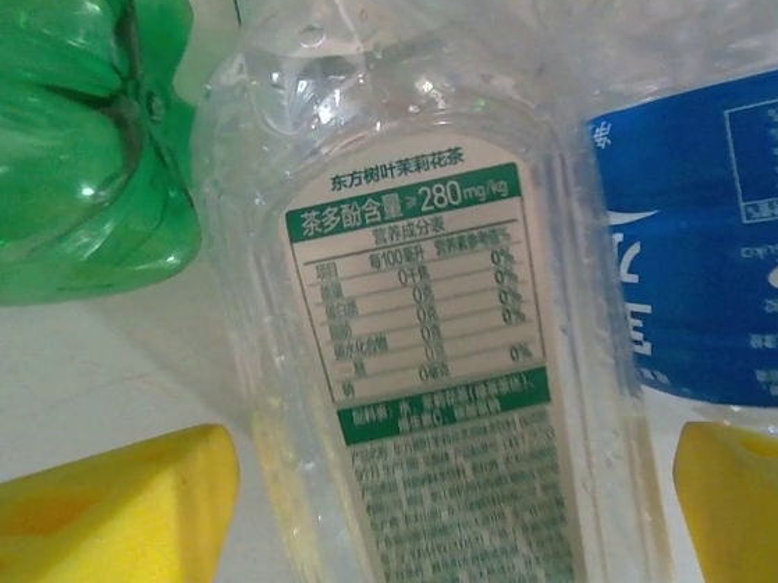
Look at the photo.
(1) A lid slides in horizontally and hides the blue-labelled bottle seen at (753, 263) only after hiding the green bottle seen at (84, 124). From which side of the image does it enter: right or left?
Solution: Left.
(2) After mirroring the image horizontally, which of the two has the larger x coordinate, the green bottle seen at (84, 124) or the blue-labelled bottle seen at (753, 263)?
Solution: The green bottle.
